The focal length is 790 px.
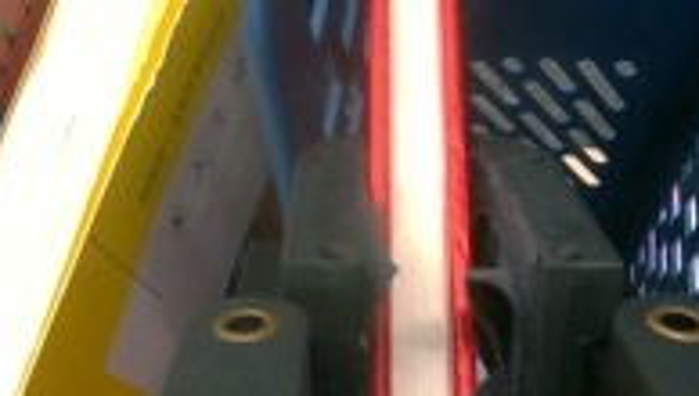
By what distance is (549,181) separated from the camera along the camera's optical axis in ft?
0.30

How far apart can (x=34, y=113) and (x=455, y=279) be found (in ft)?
0.27

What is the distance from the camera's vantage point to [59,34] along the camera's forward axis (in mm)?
141

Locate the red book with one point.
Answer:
(416, 37)

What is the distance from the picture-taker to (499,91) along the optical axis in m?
0.25

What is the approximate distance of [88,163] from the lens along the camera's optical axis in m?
0.13

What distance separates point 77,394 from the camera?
129 millimetres

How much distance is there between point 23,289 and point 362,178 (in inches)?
2.44

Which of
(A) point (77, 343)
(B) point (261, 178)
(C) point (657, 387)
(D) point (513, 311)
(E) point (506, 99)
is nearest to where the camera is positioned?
(C) point (657, 387)

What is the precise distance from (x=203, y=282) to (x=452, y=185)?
9.0 cm

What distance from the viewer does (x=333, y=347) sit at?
7.7cm

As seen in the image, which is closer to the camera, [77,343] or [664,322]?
[664,322]

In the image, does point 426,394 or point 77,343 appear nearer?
point 426,394

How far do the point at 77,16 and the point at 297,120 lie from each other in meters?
0.08

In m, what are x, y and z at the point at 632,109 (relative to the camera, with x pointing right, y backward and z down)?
(0.089, -0.245, -0.028)

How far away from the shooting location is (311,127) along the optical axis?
0.09 m

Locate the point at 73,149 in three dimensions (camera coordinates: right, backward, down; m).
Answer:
(-0.046, -0.131, -0.008)

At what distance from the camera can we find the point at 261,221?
0.648 ft
